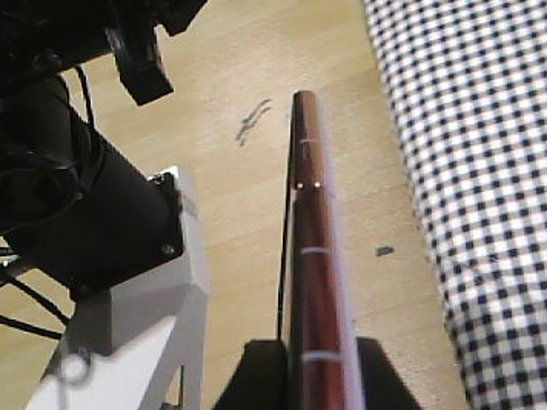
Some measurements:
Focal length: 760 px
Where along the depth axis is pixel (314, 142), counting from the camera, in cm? 15.4
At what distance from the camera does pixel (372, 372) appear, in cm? 10.1
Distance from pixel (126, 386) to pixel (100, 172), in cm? 14.9
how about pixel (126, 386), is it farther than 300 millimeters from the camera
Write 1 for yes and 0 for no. 1
